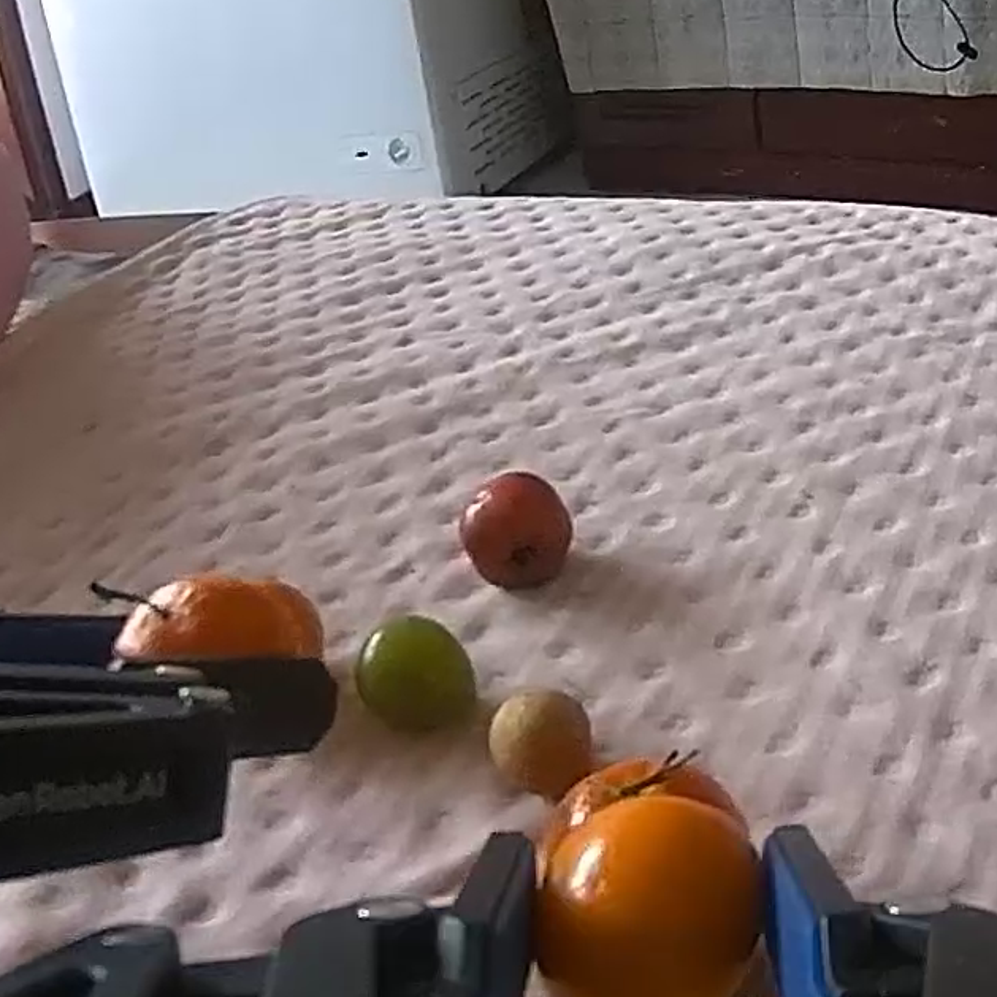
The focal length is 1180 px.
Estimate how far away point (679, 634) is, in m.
0.307
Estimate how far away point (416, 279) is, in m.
0.529
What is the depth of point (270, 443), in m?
0.415
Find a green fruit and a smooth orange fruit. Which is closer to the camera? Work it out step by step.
Green fruit: at (414, 672), depth ≈ 27.9 cm
Smooth orange fruit: at (649, 913), depth ≈ 13.0 cm
Compare the depths: 13.0 < 27.9
Answer: smooth orange fruit
